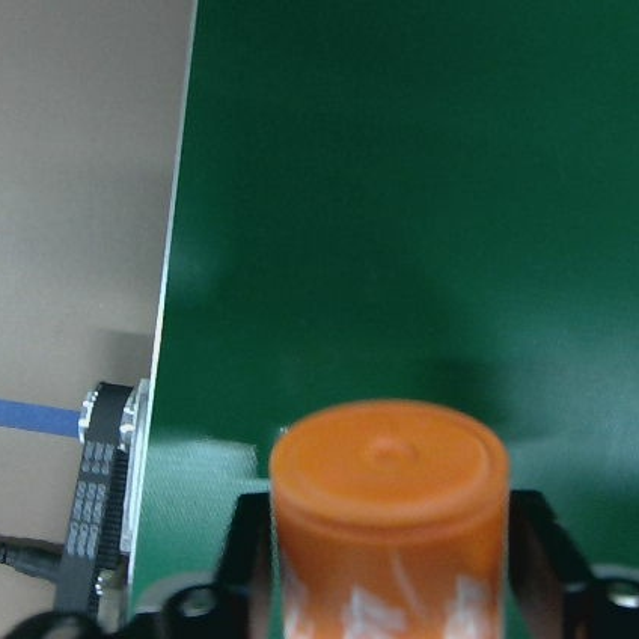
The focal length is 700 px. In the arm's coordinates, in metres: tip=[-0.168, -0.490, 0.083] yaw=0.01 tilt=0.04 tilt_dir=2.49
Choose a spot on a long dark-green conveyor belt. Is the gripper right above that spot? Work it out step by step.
Long dark-green conveyor belt: pixel (495, 152)
Going straight down, the gripper lands at: (387, 530)
Gap right in the picture ≈ 0.028 m
Gap up in the picture ≈ 0.086 m
Picture right, in the arm's axes = (cos(yaw), sin(yaw)) = (cos(0.01), sin(0.01)) = (1.000, 0.010)
Picture up, in the arm's axes = (-sin(yaw), cos(yaw)) = (-0.010, 1.000)
Move = gap right × picture right + gap up × picture up = 0.028 × (1.000, 0.010) + 0.086 × (-0.010, 1.000) = (0.027, 0.086) m
New position = tip + move = (-0.168, -0.490) + (0.027, 0.086) = (-0.141, -0.404) m
Distance to move = √(0.027² + 0.086²) = 0.090 m
Lined up (within 0.02 m)? 0.090 ≥ 0.02, so no
